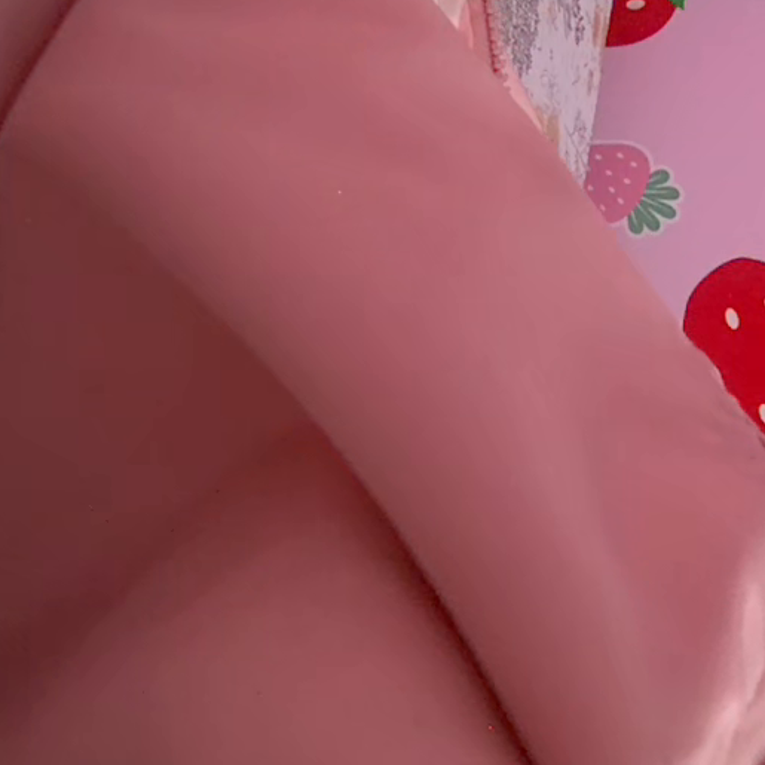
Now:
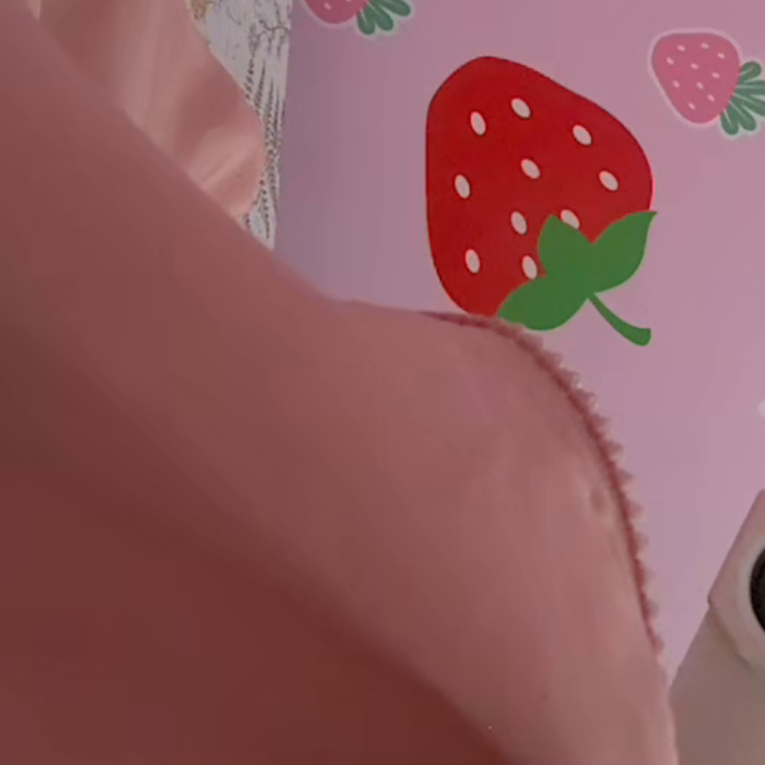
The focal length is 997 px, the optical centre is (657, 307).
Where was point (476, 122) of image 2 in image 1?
[730, 317]
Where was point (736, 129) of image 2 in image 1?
out of view
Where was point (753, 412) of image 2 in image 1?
out of view
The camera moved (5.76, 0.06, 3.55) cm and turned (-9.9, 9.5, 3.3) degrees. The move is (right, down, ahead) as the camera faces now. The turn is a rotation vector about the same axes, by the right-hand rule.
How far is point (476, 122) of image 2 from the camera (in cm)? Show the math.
In image 1: (730, 317)
Lens distortion: small, but non-square pixels can throw off triangulation
Depth ≈ 71.8 cm
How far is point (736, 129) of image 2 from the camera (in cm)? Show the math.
In image 1: out of view, so can't triangulate
Depth ≈ 73.1 cm
